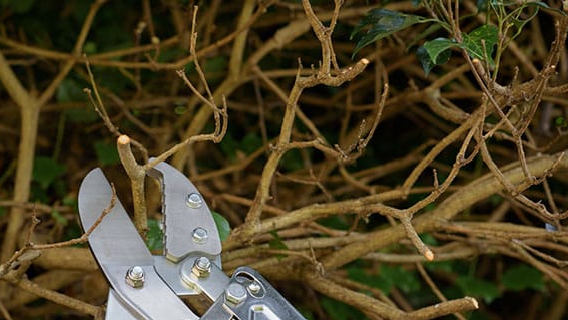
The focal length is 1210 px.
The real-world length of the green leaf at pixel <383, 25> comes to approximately 7.4 cm.
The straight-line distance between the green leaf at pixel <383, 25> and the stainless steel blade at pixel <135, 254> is 31.4 cm.
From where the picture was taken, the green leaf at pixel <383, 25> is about 112.2 cm away.
